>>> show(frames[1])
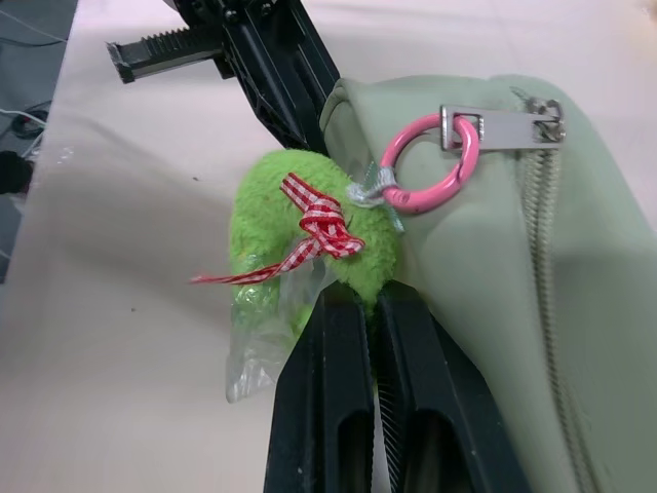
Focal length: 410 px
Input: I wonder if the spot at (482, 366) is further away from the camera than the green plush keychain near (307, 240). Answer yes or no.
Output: No
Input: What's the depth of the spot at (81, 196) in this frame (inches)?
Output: About 11.0 inches
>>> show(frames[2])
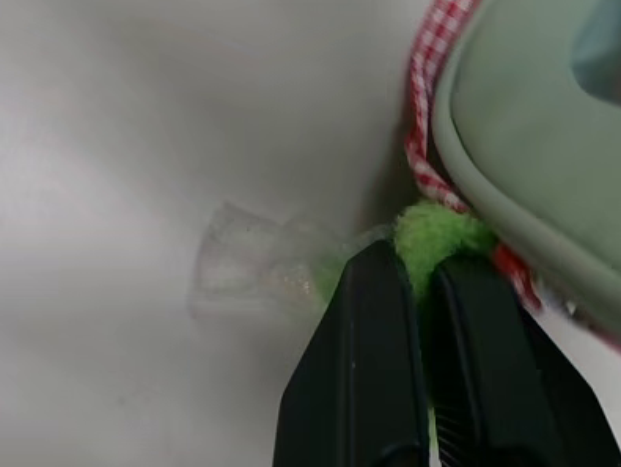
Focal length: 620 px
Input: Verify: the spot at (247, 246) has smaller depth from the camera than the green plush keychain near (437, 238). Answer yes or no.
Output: No
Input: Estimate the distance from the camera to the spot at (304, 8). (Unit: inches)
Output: About 3.7 inches
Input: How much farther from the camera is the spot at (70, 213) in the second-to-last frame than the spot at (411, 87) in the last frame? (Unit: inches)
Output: 6.6 inches
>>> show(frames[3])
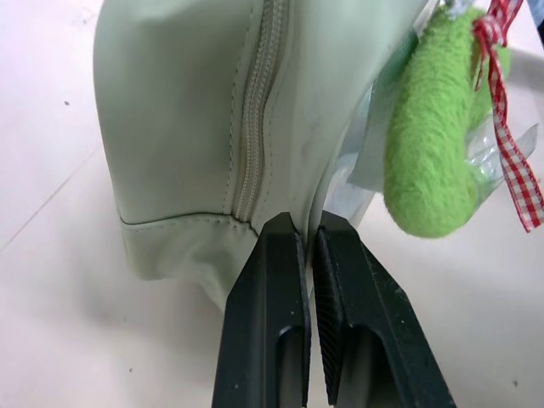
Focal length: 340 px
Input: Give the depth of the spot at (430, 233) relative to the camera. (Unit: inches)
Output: About 2.8 inches
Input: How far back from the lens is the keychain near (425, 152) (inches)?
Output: About 2.7 inches
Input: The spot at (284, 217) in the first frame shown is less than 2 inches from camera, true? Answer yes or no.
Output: No
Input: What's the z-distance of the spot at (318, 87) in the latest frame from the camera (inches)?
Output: About 2.9 inches
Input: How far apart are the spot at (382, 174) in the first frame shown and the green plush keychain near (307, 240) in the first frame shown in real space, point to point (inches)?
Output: About 0.9 inches
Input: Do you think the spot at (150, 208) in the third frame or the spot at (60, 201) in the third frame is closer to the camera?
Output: The spot at (150, 208) in the third frame
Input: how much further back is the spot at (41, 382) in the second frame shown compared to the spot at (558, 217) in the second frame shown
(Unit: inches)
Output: About 0.9 inches
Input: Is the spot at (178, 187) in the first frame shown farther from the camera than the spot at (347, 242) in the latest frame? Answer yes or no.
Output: Yes
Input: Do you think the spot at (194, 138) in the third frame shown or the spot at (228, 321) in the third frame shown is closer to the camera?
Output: The spot at (228, 321) in the third frame shown
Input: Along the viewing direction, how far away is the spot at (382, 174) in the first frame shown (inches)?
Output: About 3.5 inches
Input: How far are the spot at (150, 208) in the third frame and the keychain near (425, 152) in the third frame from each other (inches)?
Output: About 3.7 inches
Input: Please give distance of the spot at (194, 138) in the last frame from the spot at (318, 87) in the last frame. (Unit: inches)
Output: About 1.8 inches
